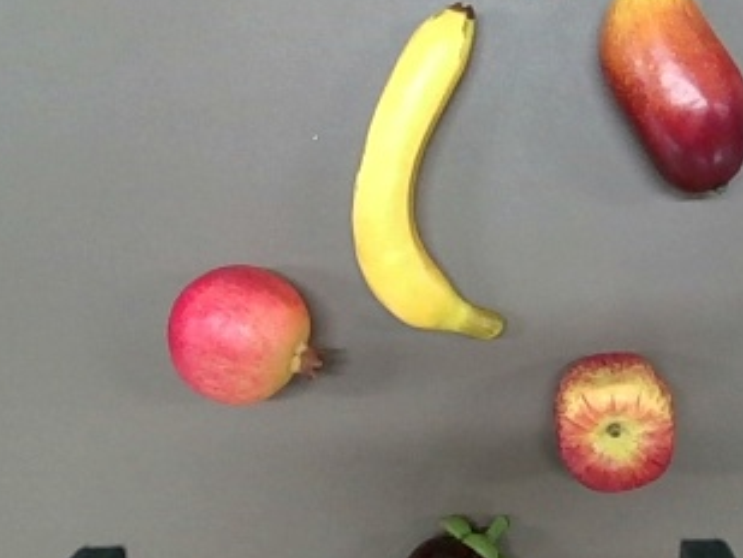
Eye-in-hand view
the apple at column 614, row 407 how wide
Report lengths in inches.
2.4 inches

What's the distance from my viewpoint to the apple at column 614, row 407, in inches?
19.1 inches

